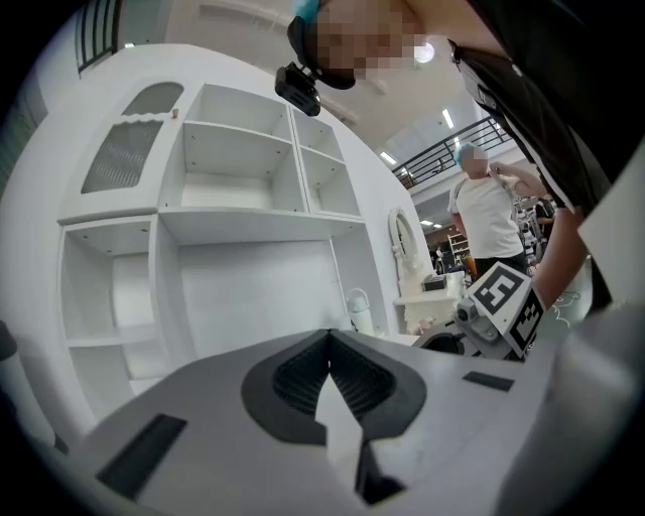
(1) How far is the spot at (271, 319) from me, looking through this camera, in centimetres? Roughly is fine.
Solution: I'd say 56cm.
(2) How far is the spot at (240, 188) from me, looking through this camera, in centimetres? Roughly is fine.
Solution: I'd say 58cm.
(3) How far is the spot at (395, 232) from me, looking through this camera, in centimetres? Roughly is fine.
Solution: I'd say 131cm.
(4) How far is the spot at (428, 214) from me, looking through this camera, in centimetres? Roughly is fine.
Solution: I'd say 441cm.
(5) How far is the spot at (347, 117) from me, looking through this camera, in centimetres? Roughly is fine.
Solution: I'd say 336cm.
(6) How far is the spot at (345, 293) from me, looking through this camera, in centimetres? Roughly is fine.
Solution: I'd say 78cm.
